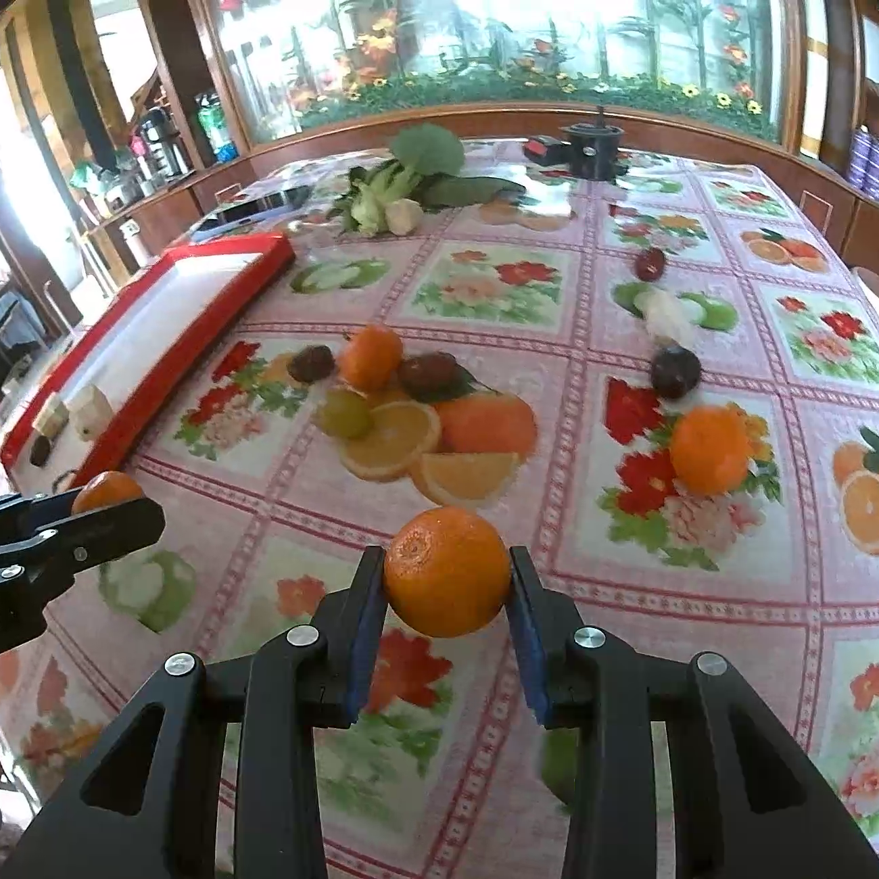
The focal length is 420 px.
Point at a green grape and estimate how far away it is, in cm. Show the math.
Location: (346, 414)
Opposite edges: (321, 402), (369, 428)
Size in the image = √((369 - 321)² + (428 - 402)²) = 55 px
Real size ≈ 2.6 cm
Distance = focal length × real size / size in the image = 420 × 2.6 / 55 = 19.9 cm
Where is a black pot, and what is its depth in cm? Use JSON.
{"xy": [594, 145], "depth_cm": 33.1}
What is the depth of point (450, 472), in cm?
17.7
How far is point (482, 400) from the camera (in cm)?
19.7
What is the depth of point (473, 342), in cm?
22.2
